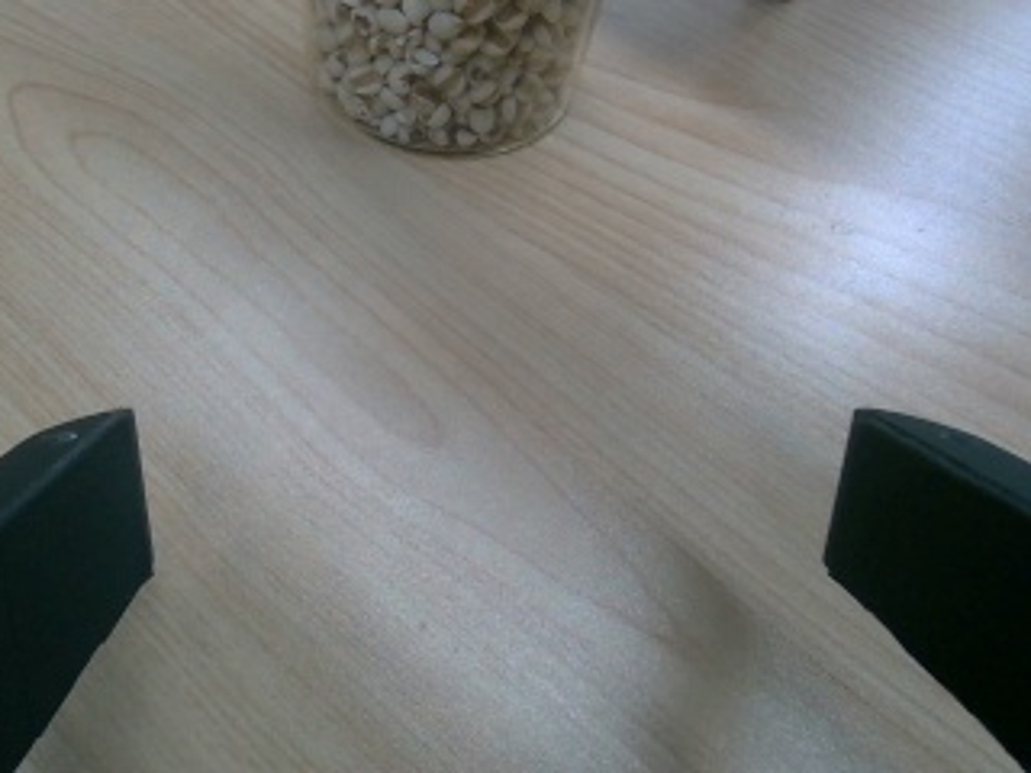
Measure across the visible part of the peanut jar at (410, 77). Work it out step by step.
Physical span: about 5.7 cm
Edge pixels: (317, 77), (571, 77)
Span in the image = 571 - 317 = 254 px
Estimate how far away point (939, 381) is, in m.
0.135
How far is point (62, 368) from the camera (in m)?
0.122
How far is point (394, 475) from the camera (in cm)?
11.6
